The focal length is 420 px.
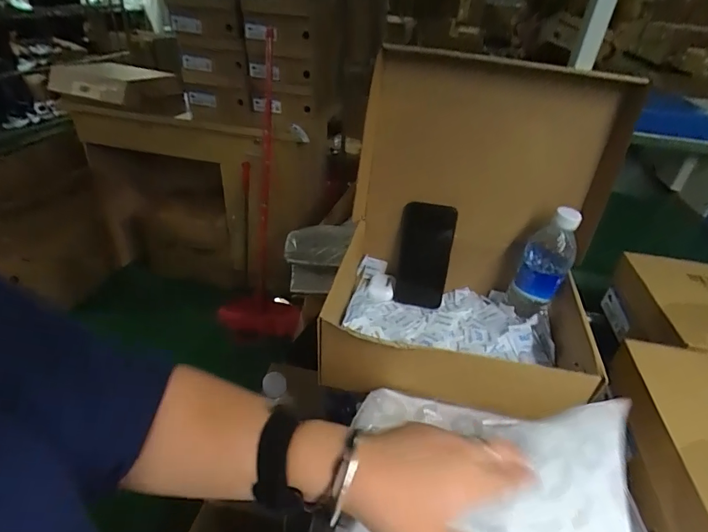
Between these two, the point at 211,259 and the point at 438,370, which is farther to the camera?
the point at 211,259

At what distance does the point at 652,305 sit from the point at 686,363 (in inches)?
4.96

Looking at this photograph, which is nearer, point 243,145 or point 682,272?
point 682,272

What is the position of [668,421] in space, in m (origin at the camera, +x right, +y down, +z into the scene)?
(0.316, 0.156, 0.419)

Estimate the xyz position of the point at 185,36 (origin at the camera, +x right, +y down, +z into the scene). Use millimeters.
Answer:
(-371, -506, 920)

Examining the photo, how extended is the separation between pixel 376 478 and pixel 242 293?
1.399m

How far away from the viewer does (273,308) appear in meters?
1.454

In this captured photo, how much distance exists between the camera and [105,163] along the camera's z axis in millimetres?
1223

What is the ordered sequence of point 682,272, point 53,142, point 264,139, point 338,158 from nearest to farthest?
point 682,272
point 264,139
point 53,142
point 338,158

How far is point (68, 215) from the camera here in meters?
1.339

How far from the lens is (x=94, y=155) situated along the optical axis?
1201 mm

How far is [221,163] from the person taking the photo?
123.8cm

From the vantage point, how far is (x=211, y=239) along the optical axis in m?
1.450

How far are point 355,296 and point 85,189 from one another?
107.7 cm

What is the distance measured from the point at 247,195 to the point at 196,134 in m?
0.237

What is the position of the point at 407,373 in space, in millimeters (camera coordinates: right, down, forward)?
(63, 124, 486)

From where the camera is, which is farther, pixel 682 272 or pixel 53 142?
pixel 53 142

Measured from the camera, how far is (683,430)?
41.2 centimetres

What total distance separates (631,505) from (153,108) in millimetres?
1174

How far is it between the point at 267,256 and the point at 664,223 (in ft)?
3.898

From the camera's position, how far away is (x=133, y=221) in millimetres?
1351

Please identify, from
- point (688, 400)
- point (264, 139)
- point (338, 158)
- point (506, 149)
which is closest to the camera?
point (688, 400)

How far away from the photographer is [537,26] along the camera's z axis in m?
1.392
